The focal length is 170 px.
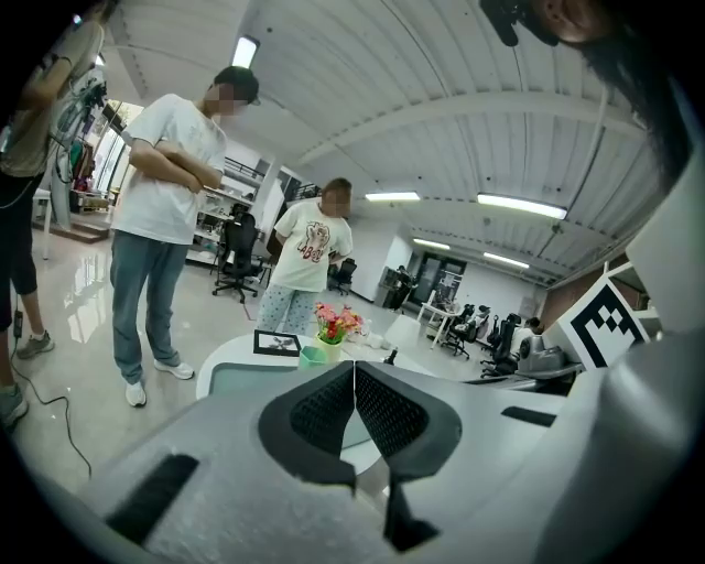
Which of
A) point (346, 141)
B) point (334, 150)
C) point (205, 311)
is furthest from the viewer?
point (334, 150)

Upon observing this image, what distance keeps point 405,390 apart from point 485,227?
447.0cm

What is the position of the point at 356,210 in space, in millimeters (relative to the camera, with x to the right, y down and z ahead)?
(131, -2326, 5285)

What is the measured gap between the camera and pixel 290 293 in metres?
1.092

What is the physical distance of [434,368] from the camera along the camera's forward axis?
213.9 cm

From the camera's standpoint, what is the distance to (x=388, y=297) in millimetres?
4945

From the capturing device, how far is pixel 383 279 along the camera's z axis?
5072 mm

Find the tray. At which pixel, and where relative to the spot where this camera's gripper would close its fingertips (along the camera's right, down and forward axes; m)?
[228,377], offset (-0.278, 0.158, 0.173)

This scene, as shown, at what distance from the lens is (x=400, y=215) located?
14.974 feet

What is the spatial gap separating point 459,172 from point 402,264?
3.566m

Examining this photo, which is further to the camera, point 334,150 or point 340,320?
point 334,150

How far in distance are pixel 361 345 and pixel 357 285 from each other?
406.0 centimetres

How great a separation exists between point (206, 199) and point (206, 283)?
4.588ft

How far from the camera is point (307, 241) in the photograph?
3.370ft

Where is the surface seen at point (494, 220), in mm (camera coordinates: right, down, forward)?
(2887, -1223, 2680)

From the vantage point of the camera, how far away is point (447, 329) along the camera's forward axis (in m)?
3.590

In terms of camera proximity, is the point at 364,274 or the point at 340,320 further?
the point at 364,274

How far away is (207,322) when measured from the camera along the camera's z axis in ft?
4.198
